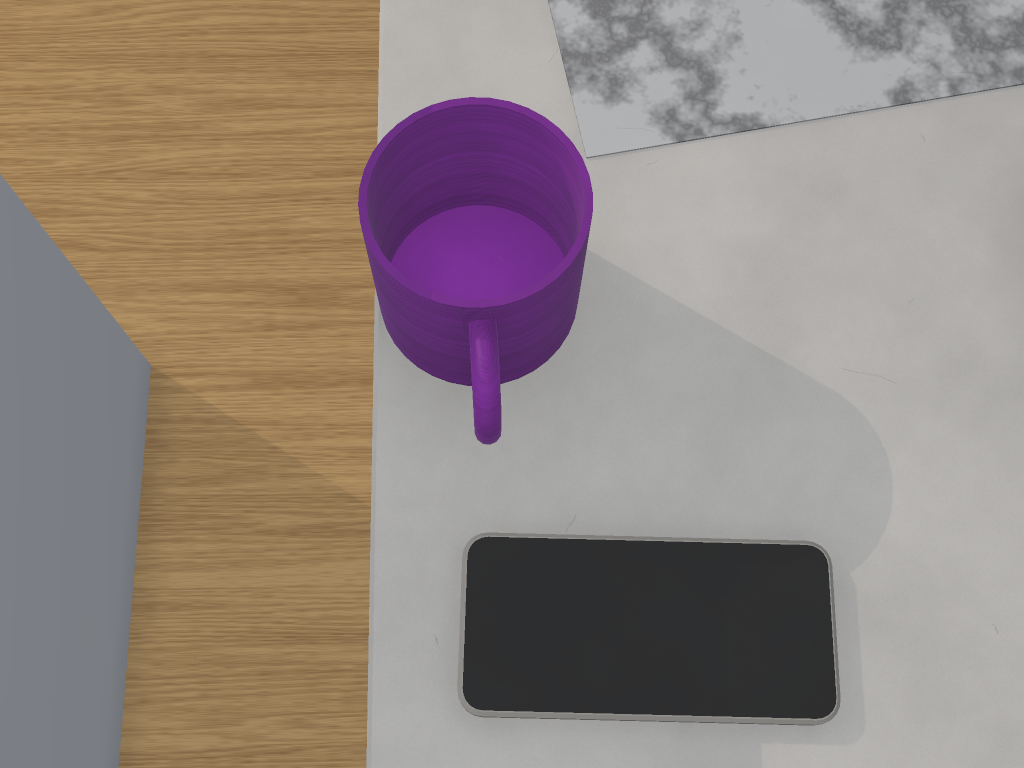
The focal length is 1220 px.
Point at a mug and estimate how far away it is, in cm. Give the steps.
Position in the image: (477, 238)
Endpoints: (446, 380), (492, 98)
Size in the image = √((492 − 446)² + (380 − 98)²) = 286 px
True size ≈ 11.2 cm
Distance from the camera = focal length × true size / size in the image = 1220 × 11.2 / 286 = 47.8 cm
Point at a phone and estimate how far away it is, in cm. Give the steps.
Position in the image: (648, 629)
Endpoints: (460, 624), (836, 633)
Size in the image = √((836 − 460)² + (633 − 624)²) = 376 px
True size ≈ 14.1 cm
Distance from the camera = focal length × true size / size in the image = 1220 × 14.1 / 376 = 45.8 cm
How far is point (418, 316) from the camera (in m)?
0.44
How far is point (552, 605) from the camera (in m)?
0.46
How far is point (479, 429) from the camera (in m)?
0.43
